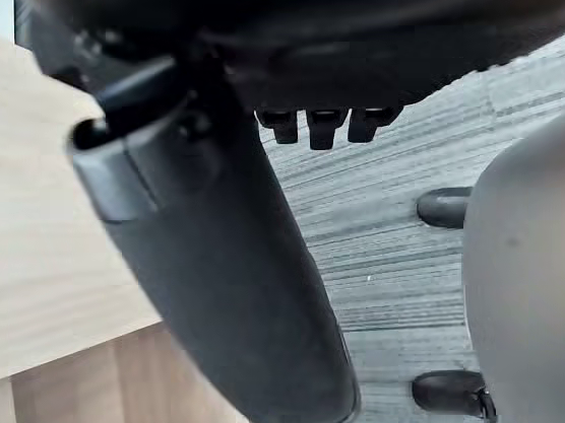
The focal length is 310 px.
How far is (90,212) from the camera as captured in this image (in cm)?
49.0

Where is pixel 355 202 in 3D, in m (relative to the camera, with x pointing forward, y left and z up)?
(0.639, -0.149, 0.018)

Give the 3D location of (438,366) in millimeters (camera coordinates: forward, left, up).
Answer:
(574, -285, -285)

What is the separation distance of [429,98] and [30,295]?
2.318 ft

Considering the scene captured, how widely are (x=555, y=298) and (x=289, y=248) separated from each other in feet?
0.36

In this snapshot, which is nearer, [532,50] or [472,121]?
[532,50]

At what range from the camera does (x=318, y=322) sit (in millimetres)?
76

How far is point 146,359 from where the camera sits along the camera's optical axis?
80.3cm

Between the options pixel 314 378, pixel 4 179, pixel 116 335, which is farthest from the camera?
pixel 116 335

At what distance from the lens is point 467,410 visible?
52.4 centimetres

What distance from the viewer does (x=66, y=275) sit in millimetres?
439

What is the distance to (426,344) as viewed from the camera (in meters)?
0.58

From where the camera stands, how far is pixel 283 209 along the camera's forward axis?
0.07 meters

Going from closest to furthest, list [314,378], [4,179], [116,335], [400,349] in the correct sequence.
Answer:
1. [314,378]
2. [4,179]
3. [116,335]
4. [400,349]

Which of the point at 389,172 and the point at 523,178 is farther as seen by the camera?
the point at 389,172

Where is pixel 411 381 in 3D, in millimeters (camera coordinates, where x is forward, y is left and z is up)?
(593, -243, -323)

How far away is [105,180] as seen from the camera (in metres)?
0.05

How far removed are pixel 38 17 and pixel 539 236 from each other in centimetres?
16.0

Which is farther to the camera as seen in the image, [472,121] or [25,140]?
[472,121]

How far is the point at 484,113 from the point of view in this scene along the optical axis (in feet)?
1.78

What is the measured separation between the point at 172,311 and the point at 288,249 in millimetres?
27
